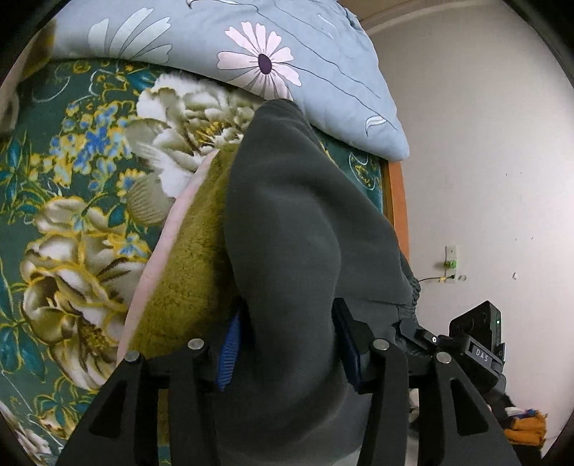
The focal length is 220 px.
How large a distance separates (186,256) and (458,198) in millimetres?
1653

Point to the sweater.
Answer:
(187,272)

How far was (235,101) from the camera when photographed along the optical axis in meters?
0.25

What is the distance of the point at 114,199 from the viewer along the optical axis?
161 mm

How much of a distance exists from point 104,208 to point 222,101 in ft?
0.65

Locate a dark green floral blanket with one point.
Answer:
[72,172]

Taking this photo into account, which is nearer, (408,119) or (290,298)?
(290,298)

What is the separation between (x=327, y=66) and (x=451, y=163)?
4.709 feet

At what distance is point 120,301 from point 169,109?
0.21m

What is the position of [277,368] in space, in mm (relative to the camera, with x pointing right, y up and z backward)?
(-4, -55, -88)

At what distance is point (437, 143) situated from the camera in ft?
4.03

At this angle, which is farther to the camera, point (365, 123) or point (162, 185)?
point (365, 123)

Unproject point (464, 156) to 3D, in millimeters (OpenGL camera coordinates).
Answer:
(1268, 635, -1084)

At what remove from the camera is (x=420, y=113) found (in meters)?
1.30

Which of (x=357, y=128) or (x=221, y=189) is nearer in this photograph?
(x=221, y=189)

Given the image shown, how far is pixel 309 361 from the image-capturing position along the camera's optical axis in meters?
0.09

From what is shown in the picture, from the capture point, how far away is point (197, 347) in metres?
0.07

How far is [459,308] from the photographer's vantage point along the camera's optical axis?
111.1 cm

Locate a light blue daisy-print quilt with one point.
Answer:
(250, 53)

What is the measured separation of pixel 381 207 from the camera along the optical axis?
479 millimetres
